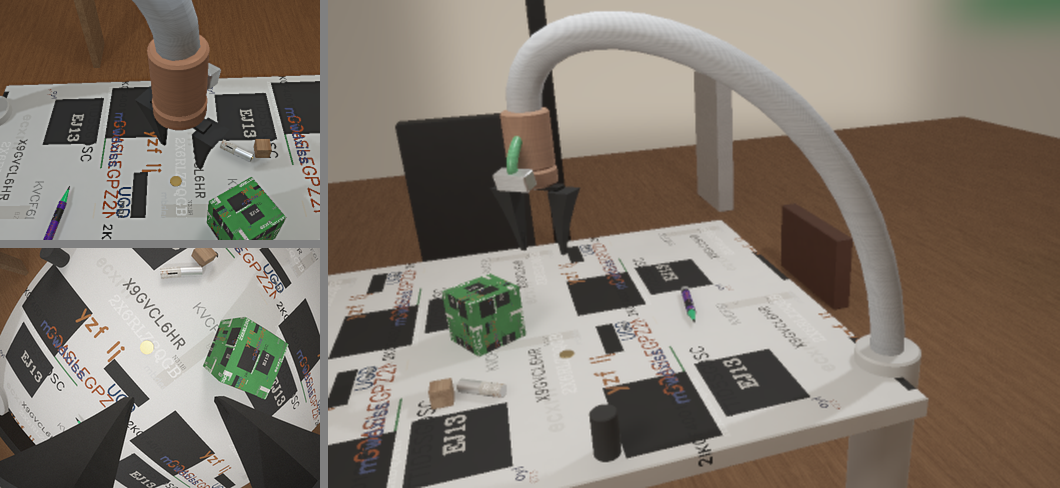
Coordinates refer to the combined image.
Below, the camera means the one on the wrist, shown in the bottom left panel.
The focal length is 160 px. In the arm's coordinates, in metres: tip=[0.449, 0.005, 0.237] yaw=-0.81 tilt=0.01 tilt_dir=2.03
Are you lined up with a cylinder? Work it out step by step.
Cylinder: pixel (55, 256)
Going straight down, the gripper lands at: (168, 361)
Gap right in the picture ≈ -0.186 m
Gap up in the picture ≈ 0.190 m
Picture right, in the arm's axes = (cos(yaw), sin(yaw)) = (cos(-0.81), sin(-0.81)) = (0.689, -0.724)
Picture up, in the arm's axes = (-sin(yaw), cos(yaw)) = (0.724, 0.689)
Move = gap right × picture right + gap up × picture up = -0.186 × (0.689, -0.724) + 0.190 × (0.724, 0.689) = (0.009, 0.266) m
Target = tip + move = (0.449, 0.005) + (0.009, 0.266) = (0.458, 0.271) m
Length of the move = √(0.009² + 0.266²) = 0.266 m
Lined up (within 0.02 m)? 0.266 ≥ 0.02, so no
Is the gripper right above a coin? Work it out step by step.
Coin: pixel (146, 347)
Going straight down, the gripper lands at: (168, 361)
Gap right in the picture ≈ -0.035 m
Gap up in the picture ≈ 0.024 m
Picture right, in the arm's axes = (cos(yaw), sin(yaw)) = (cos(-0.81), sin(-0.81)) = (0.689, -0.724)
Picture up, in the arm's axes = (-sin(yaw), cos(yaw)) = (0.724, 0.689)
Move = gap right × picture right + gap up × picture up = -0.035 × (0.689, -0.724) + 0.024 × (0.724, 0.689) = (-0.007, 0.042) m
Target = tip + move = (0.449, 0.005) + (-0.007, 0.042) = (0.442, 0.047) m
Length of the move = √((-0.007)² + 0.042²) = 0.043 m
Lined up (within 0.02 m)? 0.043 ≥ 0.02, so no
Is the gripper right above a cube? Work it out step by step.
Cube: pixel (203, 255)
Going straight down, the gripper lands at: (168, 361)
Gap right in the picture ≈ 0.055 m
Gap up in the picture ≈ 0.170 m
Picture right, in the arm's axes = (cos(yaw), sin(yaw)) = (cos(-0.81), sin(-0.81)) = (0.689, -0.724)
Picture up, in the arm's axes = (-sin(yaw), cos(yaw)) = (0.724, 0.689)
Move = gap right × picture right + gap up × picture up = 0.055 × (0.689, -0.724) + 0.170 × (0.724, 0.689) = (0.161, 0.077) m
Target = tip + move = (0.449, 0.005) + (0.161, 0.077) = (0.610, 0.082) m
Length of the move = √(0.161² + 0.077²) = 0.178 m
Lined up (within 0.02 m)? 0.178 ≥ 0.02, so no
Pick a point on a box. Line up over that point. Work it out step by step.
Box: pixel (245, 356)
Going straight down, the gripper lands at: (168, 361)
Gap right in the picture ≈ 0.090 m
Gap up in the picture ≈ 0.023 m
Picture right, in the arm's axes = (cos(yaw), sin(yaw)) = (cos(-0.81), sin(-0.81)) = (0.689, -0.724)
Picture up, in the arm's axes = (-sin(yaw), cos(yaw)) = (0.724, 0.689)
Move = gap right × picture right + gap up × picture up = 0.090 × (0.689, -0.724) + 0.023 × (0.724, 0.689) = (0.079, -0.049) m
Target = tip + move = (0.449, 0.005) + (0.079, -0.049) = (0.528, -0.044) m
Length of the move = √(0.079² + (-0.049)²) = 0.093 m
Lined up to begin with (within 0.02 m)? 0.093 ≥ 0.02, so no
